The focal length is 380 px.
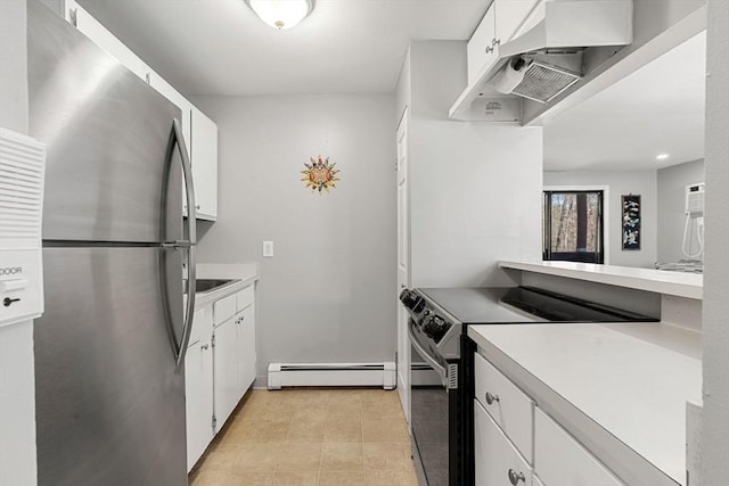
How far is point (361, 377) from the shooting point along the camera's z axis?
3037 mm

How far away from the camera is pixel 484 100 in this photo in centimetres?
216

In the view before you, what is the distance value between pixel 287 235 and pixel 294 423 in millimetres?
1400

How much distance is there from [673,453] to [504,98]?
201 centimetres

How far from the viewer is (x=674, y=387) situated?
2.42 ft

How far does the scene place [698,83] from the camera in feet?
5.59

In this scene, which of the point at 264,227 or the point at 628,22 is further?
the point at 264,227

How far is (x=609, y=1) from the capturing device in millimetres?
1243

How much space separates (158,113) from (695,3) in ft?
4.99

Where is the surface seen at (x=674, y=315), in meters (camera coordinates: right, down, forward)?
(1.01, 0.24, 1.25)

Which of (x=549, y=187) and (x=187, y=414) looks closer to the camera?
(x=187, y=414)

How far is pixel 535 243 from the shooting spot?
89.6 inches

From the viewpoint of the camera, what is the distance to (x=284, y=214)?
3.12 meters

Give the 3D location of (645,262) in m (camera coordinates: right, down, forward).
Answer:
(3.05, 0.21, 4.18)

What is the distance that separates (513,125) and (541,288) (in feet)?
3.08

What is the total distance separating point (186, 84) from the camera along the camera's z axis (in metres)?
2.88

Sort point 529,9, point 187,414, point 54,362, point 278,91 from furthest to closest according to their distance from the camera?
1. point 278,91
2. point 187,414
3. point 529,9
4. point 54,362

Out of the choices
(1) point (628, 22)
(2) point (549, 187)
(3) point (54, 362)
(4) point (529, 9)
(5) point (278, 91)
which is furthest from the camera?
(2) point (549, 187)

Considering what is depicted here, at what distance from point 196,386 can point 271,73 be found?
2.07 meters

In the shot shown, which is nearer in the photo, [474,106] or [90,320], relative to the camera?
[90,320]

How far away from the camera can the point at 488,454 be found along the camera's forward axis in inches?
44.6

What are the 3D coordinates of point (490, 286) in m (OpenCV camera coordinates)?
(0.75, 0.26, 2.30)

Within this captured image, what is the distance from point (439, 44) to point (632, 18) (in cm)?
119
